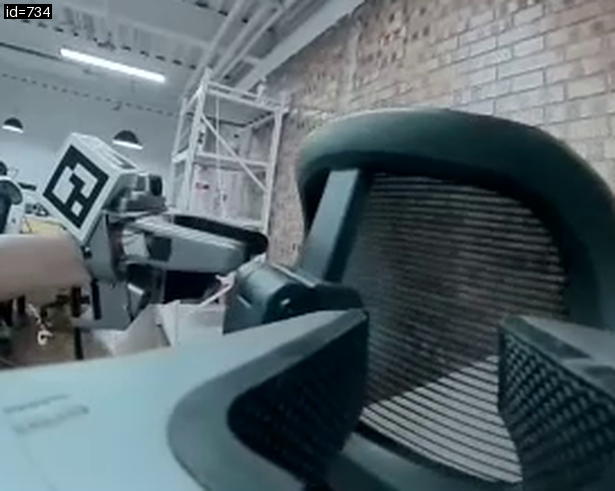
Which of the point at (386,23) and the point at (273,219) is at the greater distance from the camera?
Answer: the point at (273,219)
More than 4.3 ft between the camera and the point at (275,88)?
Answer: yes
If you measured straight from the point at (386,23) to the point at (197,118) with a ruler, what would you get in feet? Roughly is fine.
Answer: 5 ft
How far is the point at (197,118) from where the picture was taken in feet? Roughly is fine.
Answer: 7 ft
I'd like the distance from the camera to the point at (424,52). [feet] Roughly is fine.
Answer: 4 ft
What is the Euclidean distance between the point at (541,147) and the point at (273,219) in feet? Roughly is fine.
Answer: 8 ft
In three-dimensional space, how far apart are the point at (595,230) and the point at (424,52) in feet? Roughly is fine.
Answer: 4 ft
